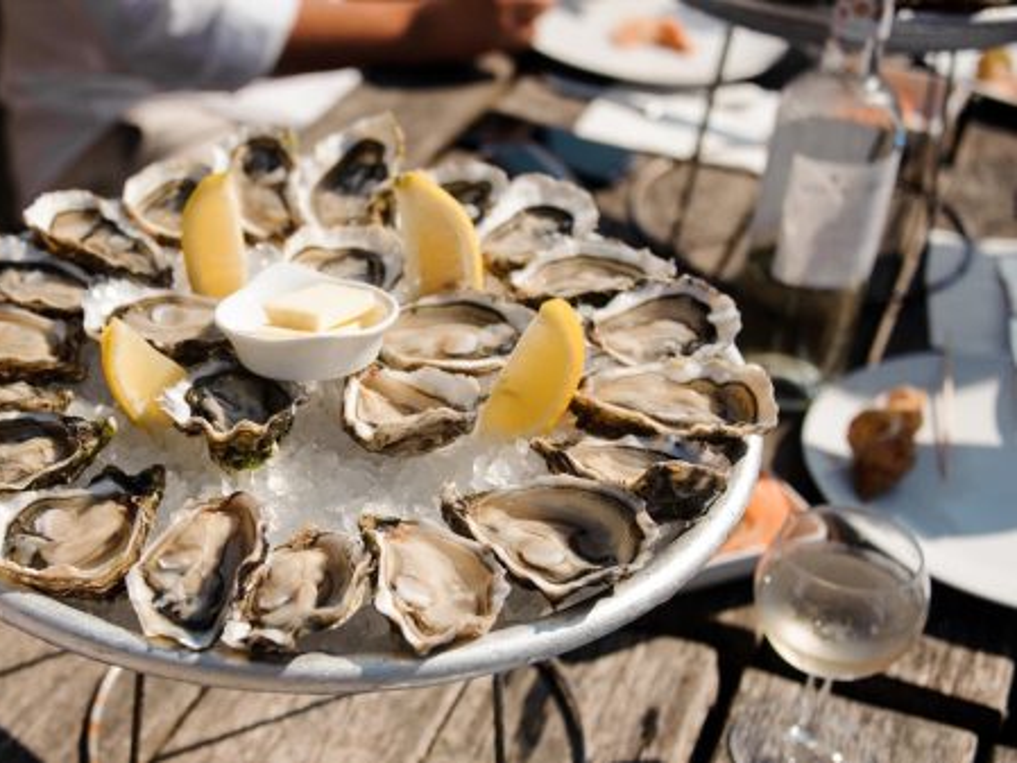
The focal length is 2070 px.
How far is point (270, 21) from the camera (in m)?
1.591
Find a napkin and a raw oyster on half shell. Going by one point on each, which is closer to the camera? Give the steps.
Napkin: at (682, 123), depth ≈ 154.7 cm
Raw oyster on half shell: at (71, 530), depth ≈ 84.4 cm
Comparison: 84.4 < 154.7
Closer to the camera: raw oyster on half shell
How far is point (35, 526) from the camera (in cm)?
84.4
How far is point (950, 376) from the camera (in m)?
1.242
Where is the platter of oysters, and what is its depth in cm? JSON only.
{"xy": [309, 463], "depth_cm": 87.8}
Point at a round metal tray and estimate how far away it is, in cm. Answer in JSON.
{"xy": [325, 655], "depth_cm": 77.5}
